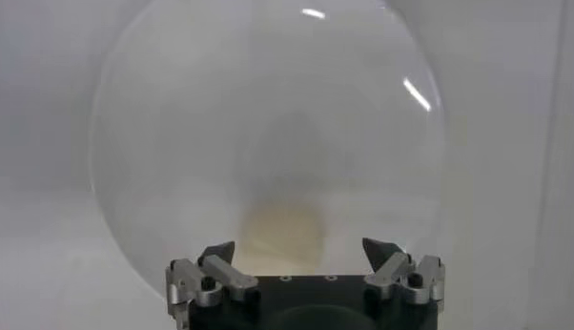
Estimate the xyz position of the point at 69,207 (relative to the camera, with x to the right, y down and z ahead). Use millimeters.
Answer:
(-175, 34, 249)

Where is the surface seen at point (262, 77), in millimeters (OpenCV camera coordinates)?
(-21, -76, 277)

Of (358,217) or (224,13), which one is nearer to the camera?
(224,13)

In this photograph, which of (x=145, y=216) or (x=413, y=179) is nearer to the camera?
(x=145, y=216)

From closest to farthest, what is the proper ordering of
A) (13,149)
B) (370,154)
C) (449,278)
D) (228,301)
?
(228,301), (13,149), (370,154), (449,278)

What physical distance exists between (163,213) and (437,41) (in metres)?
0.313

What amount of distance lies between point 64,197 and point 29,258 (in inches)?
2.18

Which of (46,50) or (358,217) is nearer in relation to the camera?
(46,50)

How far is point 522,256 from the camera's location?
15.05 inches

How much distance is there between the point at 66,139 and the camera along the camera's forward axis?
0.245 m

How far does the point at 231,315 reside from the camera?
13.6 centimetres

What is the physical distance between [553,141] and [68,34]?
0.512 m

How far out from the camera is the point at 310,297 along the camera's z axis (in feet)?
0.486

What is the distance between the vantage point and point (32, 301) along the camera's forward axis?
24.7 cm

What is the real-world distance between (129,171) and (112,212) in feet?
0.111

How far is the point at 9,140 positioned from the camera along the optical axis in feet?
0.772

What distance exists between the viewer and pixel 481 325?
37.6 cm

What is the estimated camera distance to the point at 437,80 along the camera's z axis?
327 mm

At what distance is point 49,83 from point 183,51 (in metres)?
0.104

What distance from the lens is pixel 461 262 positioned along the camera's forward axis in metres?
0.358

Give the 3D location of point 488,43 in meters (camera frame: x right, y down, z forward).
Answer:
(0.218, -0.131, 0.341)

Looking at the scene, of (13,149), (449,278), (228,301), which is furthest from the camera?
(449,278)

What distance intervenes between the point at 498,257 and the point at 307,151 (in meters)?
0.277
